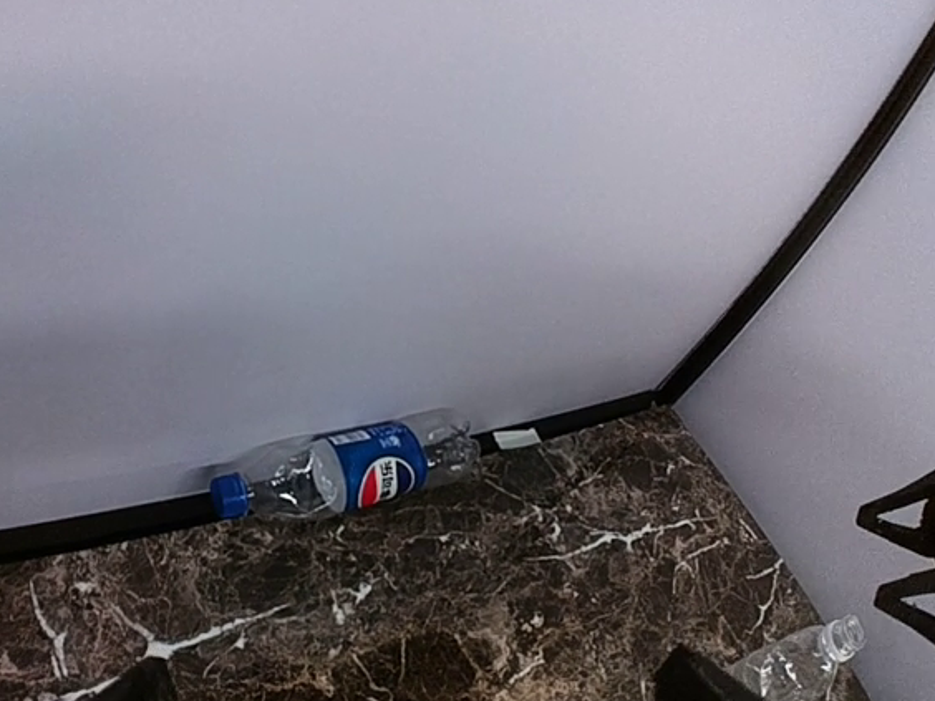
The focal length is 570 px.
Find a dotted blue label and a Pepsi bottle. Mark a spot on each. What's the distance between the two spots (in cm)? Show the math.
Dotted blue label: pixel (383, 461), depth ≈ 44.4 cm
Pepsi bottle: pixel (310, 478), depth ≈ 40.8 cm
Offset in the image plane ≈ 5.3 cm
Depth offset = 44.4 - 40.8 = 3.6 cm
Straight-line distance = sqrt(offset in the image plane^2 + depth offset^2) = sqrt(5.3^2 + 3.6^2) = 6.4 cm
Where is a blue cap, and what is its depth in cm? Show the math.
Pixel: (229, 491)
Edges: (225, 477), (235, 517)
Apparent size = sqrt((235 - 225)^2 + (517 - 477)^2) = 41 px
True size ≈ 2.9 cm
Distance from the camera = focal length * true size / apparent size = 570 * 2.9 / 41 = 40.3 cm
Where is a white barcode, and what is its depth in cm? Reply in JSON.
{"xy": [358, 436], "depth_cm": 45.1}
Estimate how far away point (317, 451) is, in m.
0.425
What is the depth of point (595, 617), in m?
0.483
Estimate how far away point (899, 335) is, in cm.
55.9
